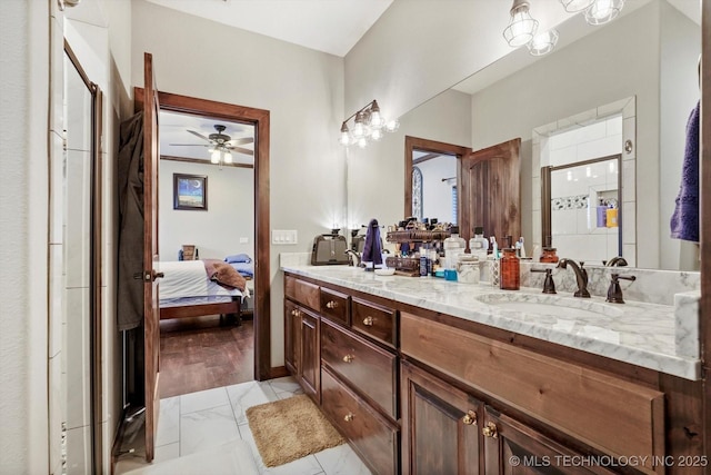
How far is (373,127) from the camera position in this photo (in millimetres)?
2543

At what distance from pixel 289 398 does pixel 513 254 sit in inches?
69.9

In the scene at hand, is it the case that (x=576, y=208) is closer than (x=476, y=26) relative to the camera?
Yes

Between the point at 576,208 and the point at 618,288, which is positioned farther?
the point at 576,208

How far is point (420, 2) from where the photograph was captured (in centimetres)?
211

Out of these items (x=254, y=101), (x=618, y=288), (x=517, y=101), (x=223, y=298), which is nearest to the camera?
(x=618, y=288)

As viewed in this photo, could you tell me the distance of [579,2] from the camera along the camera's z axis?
4.09ft

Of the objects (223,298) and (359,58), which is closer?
(359,58)

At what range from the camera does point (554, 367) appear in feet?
2.40

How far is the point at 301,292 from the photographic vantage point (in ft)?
7.48

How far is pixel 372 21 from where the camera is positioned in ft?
8.49

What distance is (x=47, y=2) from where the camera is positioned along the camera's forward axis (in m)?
0.75

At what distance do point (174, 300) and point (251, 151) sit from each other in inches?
104

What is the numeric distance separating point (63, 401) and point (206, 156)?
560 centimetres

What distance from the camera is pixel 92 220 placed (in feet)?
4.98

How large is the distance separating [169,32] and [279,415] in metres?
2.77

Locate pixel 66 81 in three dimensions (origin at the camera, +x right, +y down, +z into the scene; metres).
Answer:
(-1.19, -0.64, 1.34)

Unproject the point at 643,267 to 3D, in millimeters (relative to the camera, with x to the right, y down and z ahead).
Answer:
(950, 99, 1074)

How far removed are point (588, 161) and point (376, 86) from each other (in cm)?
179

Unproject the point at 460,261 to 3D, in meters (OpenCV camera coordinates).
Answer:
(0.53, 0.12, 1.65)

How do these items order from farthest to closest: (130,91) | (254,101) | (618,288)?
(254,101), (130,91), (618,288)

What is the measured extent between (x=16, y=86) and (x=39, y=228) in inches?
12.0

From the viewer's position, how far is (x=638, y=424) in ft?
1.95
